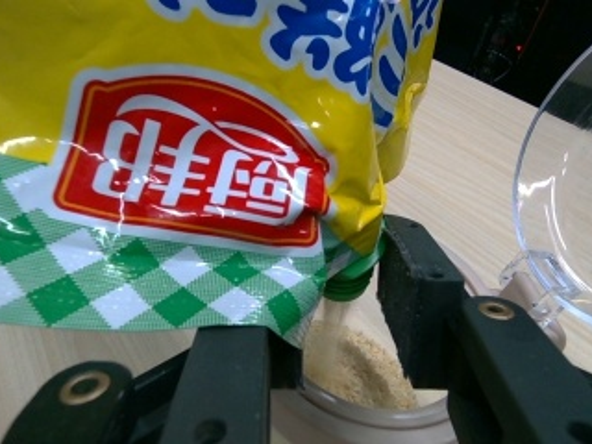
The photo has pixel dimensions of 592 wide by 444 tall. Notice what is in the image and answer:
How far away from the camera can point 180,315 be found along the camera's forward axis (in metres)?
0.067

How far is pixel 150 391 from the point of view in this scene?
0.066 meters

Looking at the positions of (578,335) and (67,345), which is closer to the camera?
(67,345)

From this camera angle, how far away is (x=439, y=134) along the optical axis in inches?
15.91

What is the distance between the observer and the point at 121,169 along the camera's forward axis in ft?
0.225

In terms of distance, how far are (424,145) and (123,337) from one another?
307 millimetres

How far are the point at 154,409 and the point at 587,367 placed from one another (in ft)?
0.811

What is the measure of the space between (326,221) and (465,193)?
0.948ft

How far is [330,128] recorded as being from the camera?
0.073 metres

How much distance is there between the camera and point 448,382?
0.081 meters

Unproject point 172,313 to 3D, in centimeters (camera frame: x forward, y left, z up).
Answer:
(6.7, 2.0, -1.5)

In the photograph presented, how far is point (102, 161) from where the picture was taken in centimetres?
6.8

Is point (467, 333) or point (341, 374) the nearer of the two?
point (467, 333)

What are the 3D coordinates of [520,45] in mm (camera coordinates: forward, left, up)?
(1813, -1038, 816)

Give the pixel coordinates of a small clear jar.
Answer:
[361,411]

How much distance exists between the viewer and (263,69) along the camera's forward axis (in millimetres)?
69

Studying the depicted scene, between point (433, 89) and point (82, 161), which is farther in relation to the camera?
point (433, 89)

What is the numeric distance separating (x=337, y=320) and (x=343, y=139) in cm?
16.4
